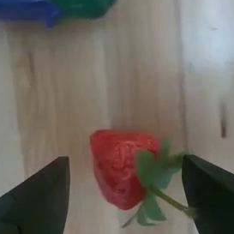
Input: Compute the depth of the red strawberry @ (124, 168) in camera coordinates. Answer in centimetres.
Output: About 10.4 cm.
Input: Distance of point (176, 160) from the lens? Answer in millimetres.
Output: Estimated at 128 mm.
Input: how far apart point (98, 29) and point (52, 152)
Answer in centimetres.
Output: It's about 6.1 cm.
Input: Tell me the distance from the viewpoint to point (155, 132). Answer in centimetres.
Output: Close to 12.8 cm.
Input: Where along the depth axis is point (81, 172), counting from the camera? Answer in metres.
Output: It's 0.133 m away.
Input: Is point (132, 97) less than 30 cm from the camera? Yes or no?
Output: Yes
